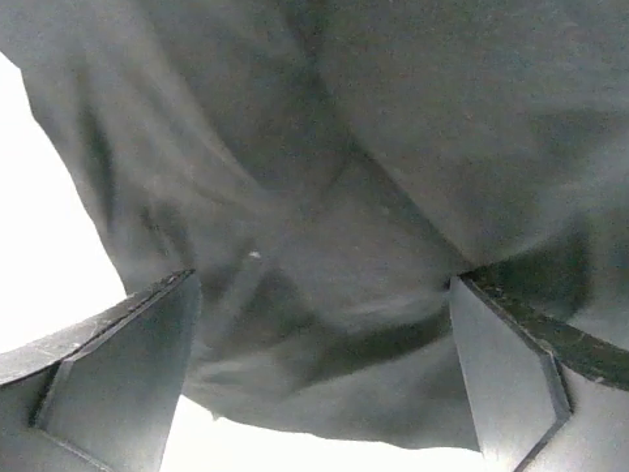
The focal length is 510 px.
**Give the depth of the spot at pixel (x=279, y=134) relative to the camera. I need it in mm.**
130 mm

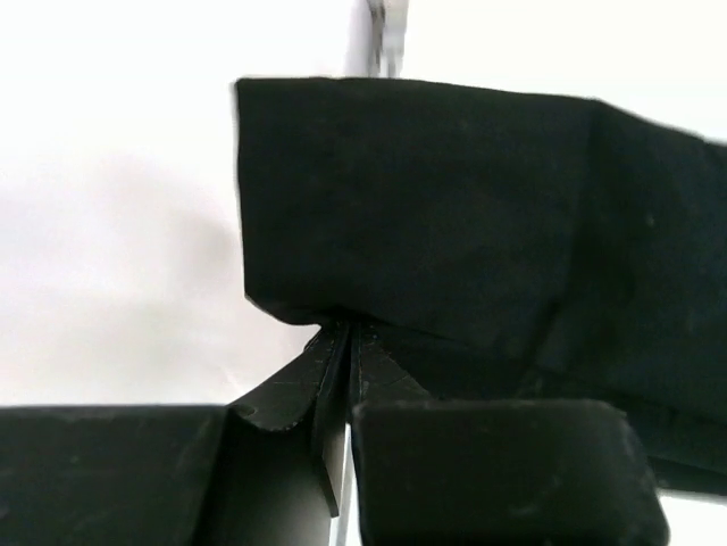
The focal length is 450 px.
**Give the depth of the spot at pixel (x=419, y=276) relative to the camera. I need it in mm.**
164 mm

